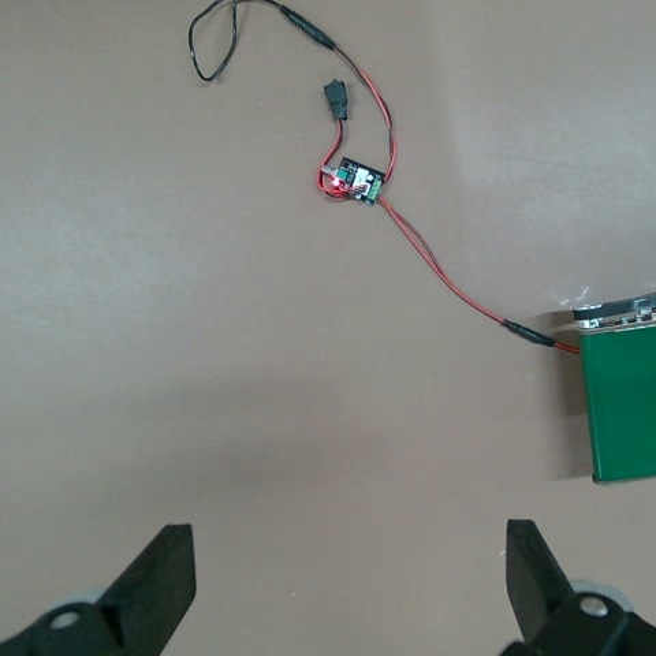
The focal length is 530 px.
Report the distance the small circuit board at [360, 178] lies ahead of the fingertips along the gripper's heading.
403 millimetres from the fingertips.
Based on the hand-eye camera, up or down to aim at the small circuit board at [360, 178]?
Direction: up.
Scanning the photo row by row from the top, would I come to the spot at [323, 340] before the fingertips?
Yes.
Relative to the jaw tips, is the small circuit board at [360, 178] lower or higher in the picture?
The small circuit board at [360, 178] is higher in the picture.
